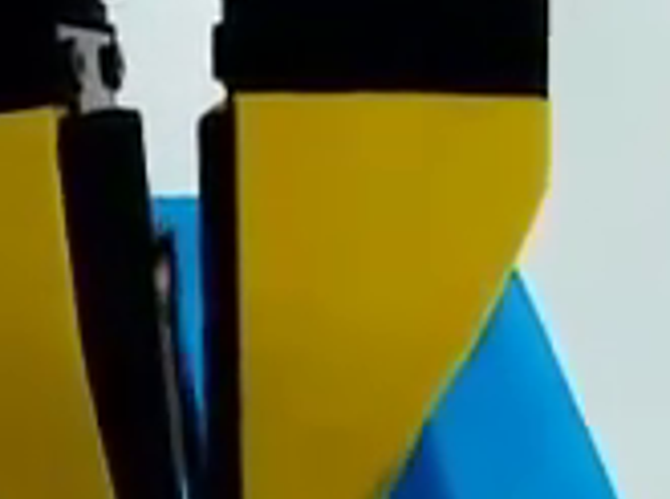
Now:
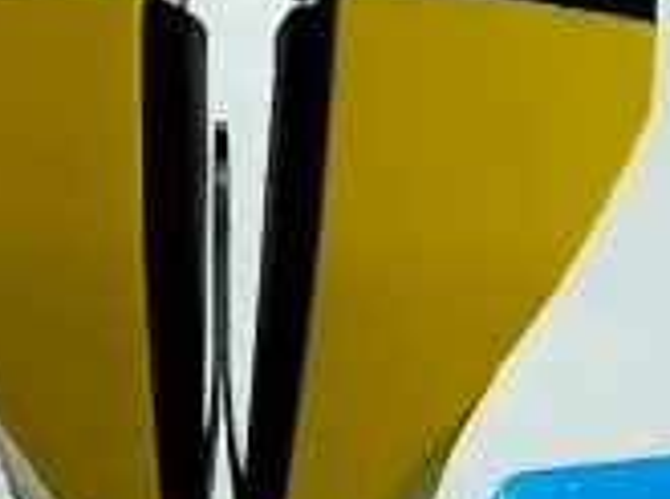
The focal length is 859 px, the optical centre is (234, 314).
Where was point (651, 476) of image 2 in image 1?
hidden
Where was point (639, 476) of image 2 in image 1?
hidden
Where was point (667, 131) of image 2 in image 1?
out of view
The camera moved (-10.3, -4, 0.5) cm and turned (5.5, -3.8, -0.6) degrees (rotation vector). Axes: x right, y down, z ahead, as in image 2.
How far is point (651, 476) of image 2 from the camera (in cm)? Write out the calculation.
In image 1: hidden, so can't triangulate
Depth by eye ≈ 17.6 cm
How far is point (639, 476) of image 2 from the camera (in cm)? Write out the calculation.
In image 1: hidden, so can't triangulate
Depth by eye ≈ 17.5 cm
